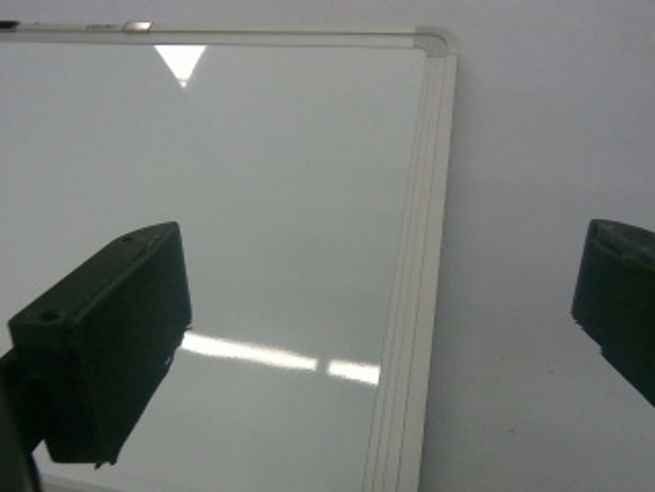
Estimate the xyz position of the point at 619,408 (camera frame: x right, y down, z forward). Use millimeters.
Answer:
(99, 55, 145)

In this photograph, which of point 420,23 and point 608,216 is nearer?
point 608,216

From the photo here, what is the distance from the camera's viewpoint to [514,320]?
16.6 centimetres

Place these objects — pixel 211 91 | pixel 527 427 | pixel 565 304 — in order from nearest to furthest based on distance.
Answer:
1. pixel 527 427
2. pixel 565 304
3. pixel 211 91

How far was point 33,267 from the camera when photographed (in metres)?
0.210

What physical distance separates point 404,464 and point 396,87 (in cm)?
18.3

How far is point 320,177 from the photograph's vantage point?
213mm

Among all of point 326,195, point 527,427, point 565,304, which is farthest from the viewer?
point 326,195

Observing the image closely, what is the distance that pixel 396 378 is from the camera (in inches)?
6.11

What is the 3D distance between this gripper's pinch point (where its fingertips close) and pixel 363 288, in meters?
0.069

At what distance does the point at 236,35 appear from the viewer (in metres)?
0.277

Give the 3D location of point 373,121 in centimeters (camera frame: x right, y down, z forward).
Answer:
(2.4, -6.3, 22.7)

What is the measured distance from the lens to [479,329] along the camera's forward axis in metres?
0.167

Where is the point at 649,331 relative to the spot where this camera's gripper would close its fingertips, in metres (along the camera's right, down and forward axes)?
(0.041, 0.008, -0.039)

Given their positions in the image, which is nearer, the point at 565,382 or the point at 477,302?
the point at 565,382

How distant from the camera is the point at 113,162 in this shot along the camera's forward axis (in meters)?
0.239

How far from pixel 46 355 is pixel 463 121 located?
20.8 cm

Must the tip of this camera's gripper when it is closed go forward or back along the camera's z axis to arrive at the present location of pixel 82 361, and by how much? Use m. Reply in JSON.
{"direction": "back", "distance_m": 0.047}

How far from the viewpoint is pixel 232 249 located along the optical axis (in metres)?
0.199

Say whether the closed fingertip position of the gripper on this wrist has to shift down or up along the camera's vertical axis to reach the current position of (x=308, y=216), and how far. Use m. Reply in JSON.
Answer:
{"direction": "up", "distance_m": 0.020}

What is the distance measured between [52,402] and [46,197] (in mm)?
202

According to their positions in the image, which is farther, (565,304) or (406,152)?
(406,152)

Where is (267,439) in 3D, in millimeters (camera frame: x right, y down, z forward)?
(-21, 67, 155)

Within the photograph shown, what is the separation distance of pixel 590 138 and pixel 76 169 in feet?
0.856

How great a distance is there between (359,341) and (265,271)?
0.168 ft

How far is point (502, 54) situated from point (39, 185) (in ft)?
0.853

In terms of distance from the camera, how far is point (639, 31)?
0.240 m
